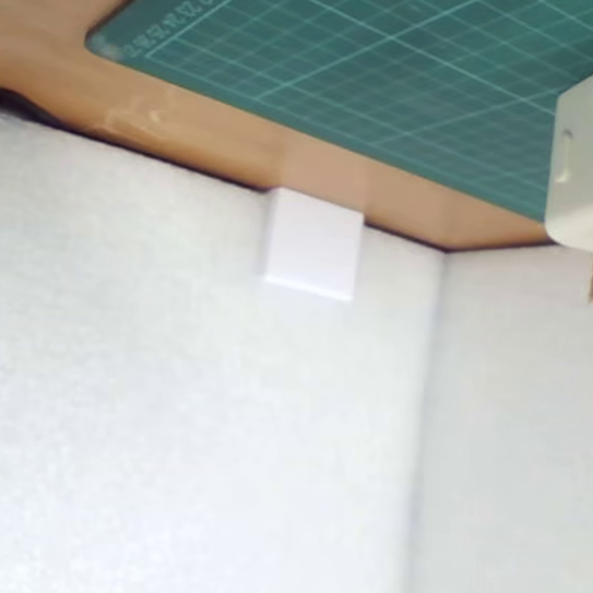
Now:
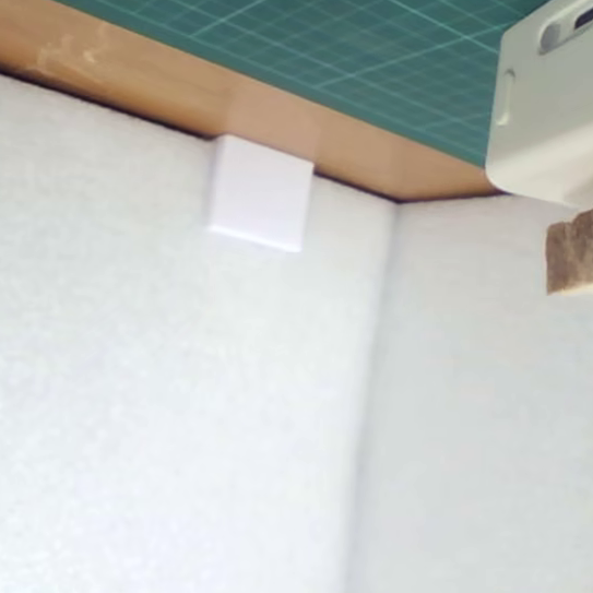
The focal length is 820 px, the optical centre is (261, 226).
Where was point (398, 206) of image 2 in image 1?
[446, 256]
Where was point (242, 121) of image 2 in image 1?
[295, 175]
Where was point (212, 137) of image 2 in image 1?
[266, 189]
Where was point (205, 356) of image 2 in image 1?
[260, 403]
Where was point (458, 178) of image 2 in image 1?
[507, 229]
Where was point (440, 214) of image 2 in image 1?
[488, 263]
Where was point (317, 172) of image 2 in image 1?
[367, 222]
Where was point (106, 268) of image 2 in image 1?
[166, 316]
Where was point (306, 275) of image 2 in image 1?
[356, 323]
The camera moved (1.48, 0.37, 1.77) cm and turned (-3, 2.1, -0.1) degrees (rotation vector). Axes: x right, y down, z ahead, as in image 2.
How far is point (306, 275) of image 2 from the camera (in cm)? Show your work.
Match in image 1: (356, 323)
Lens distortion: small
Without the rotation = (356, 323) rotated by (3, -2.1, 0.1) degrees = (325, 280)
Shift in x = 325 - 306 = 19 px
Pixels from centre = 325 - 261 = 64 px
Depth = (focal length * move right - pixels from centre * move ahead) / shift = (820 * 1.48 - 64 * 1.77) / 19 = (1213.6 - 113.28) / 19 = 1100.32 / 19 = 57.9 cm
